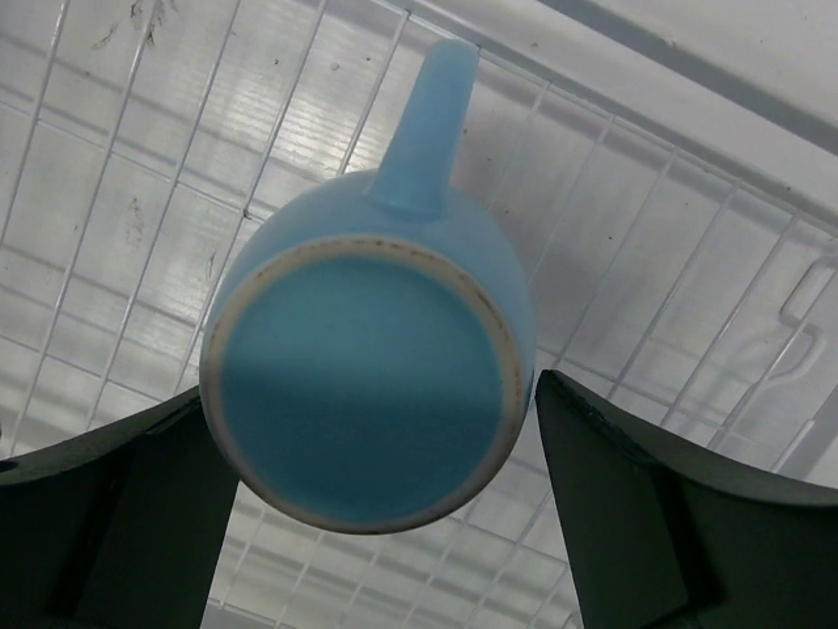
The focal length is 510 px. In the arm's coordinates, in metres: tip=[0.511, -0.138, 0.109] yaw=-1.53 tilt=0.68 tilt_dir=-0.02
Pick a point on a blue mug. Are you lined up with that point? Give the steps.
Blue mug: pixel (360, 380)
Where the gripper would land if lowered straight down: (396, 378)
Gap right in the picture ≈ -0.006 m
Gap up in the picture ≈ 0.018 m
Picture right, in the arm's axes = (cos(yaw), sin(yaw)) = (cos(-1.53), sin(-1.53)) = (0.041, -0.999)
Picture up, in the arm's axes = (-sin(yaw), cos(yaw)) = (0.999, 0.041)
Move = gap right × picture right + gap up × picture up = -0.006 × (0.041, -0.999) + 0.018 × (0.999, 0.041) = (0.018, 0.007) m
Target = tip + move = (0.511, -0.138) + (0.018, 0.007) = (0.529, -0.131) m
Distance to move = √(0.018² + 0.007²) = 0.019 m
Lined up (within 0.02 m)? 0.019 < 0.02, so yes
